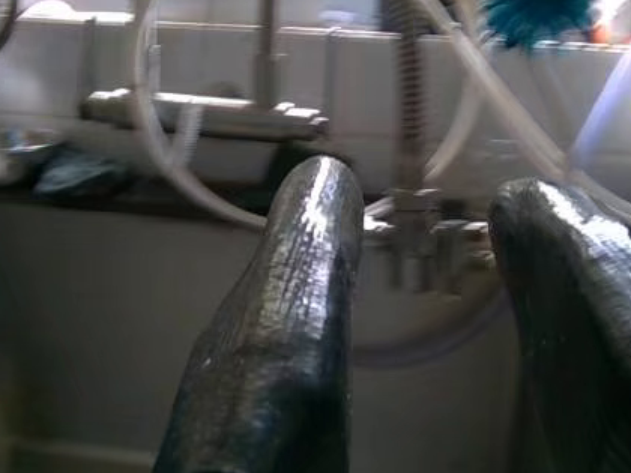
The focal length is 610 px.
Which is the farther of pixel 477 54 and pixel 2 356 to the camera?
pixel 2 356

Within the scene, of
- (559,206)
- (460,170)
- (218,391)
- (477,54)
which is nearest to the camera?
(218,391)

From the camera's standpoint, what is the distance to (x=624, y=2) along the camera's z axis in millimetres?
408

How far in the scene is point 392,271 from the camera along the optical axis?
305mm

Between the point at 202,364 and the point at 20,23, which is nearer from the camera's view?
the point at 202,364

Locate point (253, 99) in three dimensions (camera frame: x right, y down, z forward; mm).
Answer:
(-45, -100, 432)

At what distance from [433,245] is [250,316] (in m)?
0.247

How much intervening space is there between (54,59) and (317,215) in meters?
0.495

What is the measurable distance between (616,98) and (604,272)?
38.7 centimetres

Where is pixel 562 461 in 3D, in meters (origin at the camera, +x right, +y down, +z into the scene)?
(0.030, 0.027, 0.073)

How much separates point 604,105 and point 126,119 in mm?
345

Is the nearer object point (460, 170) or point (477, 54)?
point (477, 54)

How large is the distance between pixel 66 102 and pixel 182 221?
0.158 metres

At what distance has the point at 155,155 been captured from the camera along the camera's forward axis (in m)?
0.423

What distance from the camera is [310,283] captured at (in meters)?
0.067

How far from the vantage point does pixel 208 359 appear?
0.205ft

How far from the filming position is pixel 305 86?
0.439m

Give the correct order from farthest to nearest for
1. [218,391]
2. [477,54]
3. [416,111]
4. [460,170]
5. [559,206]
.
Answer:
[460,170], [477,54], [416,111], [559,206], [218,391]

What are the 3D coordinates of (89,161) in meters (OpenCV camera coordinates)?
(-0.182, -0.062, 0.489)

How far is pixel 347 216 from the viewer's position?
3.25 inches

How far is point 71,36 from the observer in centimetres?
49.0

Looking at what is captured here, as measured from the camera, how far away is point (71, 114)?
0.508 metres

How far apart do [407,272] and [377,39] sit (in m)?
0.213
